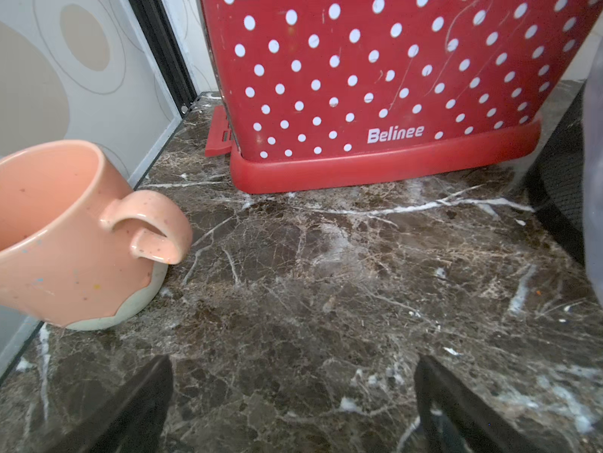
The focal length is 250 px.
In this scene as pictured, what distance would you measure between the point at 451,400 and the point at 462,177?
0.214 metres

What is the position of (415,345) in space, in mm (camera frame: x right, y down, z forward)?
(70, 69, 160)

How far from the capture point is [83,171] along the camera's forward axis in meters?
0.160

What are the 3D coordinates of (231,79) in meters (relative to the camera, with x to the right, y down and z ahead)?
(-0.046, -0.090, 0.165)

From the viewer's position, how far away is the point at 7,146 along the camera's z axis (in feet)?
0.702

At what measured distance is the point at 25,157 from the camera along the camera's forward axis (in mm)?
152

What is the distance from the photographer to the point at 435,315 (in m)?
0.170

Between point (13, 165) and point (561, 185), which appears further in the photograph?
point (561, 185)

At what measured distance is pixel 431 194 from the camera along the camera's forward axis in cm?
23.0

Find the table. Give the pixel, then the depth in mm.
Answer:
[306,274], 194 mm

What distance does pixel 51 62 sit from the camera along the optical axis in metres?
0.243

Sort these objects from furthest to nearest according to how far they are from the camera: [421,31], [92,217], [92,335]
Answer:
[92,335] > [421,31] > [92,217]

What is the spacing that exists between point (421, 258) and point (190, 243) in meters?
0.165

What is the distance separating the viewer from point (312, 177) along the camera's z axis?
0.721 feet

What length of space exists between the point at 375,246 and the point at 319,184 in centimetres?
6.9

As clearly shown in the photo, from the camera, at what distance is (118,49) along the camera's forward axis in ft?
1.045

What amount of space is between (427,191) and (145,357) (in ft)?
0.833

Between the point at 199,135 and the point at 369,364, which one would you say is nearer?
the point at 369,364
